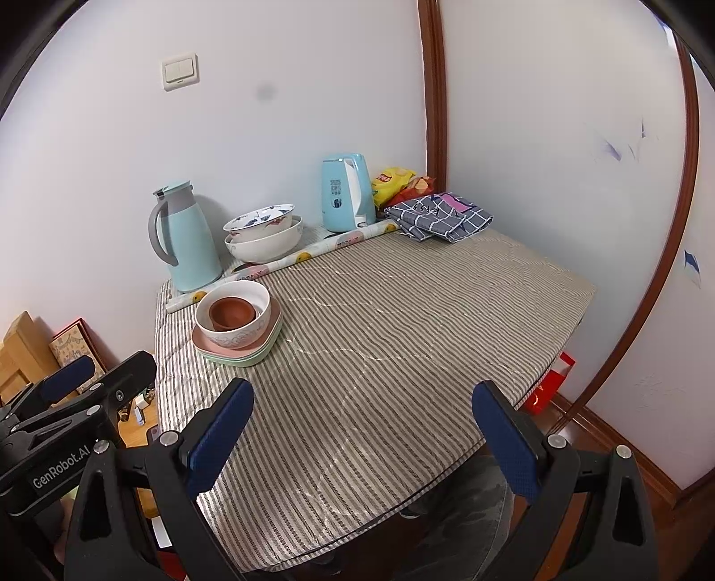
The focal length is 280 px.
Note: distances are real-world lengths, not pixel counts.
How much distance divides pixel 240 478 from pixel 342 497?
0.392 ft

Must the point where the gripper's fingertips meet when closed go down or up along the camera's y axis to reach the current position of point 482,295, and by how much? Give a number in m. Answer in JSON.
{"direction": "up", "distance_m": 0.054}

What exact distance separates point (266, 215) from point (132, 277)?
412 millimetres

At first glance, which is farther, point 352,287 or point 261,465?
point 352,287

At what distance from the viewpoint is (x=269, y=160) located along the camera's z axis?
2.044 feet

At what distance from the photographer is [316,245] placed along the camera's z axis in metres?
0.62

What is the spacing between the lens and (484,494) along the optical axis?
1.144 feet

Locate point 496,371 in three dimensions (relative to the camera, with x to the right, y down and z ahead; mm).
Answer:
(191, 97, 353)

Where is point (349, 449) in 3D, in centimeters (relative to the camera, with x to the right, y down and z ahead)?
(-1.6, 16.6, 28.3)

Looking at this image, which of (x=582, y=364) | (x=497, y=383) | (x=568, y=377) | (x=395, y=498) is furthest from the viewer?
(x=568, y=377)

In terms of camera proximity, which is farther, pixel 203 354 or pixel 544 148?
pixel 544 148

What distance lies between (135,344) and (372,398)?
0.74 m

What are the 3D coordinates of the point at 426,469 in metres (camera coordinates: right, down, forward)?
(0.070, 0.182, 0.259)

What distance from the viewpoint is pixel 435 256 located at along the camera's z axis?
0.61 meters

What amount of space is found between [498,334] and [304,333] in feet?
1.05

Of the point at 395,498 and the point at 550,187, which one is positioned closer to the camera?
the point at 395,498

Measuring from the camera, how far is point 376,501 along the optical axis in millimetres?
233

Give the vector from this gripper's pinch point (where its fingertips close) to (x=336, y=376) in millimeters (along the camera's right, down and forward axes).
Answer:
(-37, 62, 233)

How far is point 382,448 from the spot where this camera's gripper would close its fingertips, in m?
0.20

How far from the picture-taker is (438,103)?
29.90 inches

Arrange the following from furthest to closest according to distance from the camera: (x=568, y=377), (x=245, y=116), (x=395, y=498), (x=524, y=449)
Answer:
(x=568, y=377) → (x=245, y=116) → (x=395, y=498) → (x=524, y=449)

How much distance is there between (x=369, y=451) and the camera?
28.1cm

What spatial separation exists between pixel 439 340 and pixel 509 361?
116mm

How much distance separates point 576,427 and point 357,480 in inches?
43.75

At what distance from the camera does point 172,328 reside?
1.475 feet

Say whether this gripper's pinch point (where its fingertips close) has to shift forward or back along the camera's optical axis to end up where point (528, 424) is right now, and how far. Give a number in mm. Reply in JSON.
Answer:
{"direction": "back", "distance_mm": 51}

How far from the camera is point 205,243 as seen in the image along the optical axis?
52.5cm
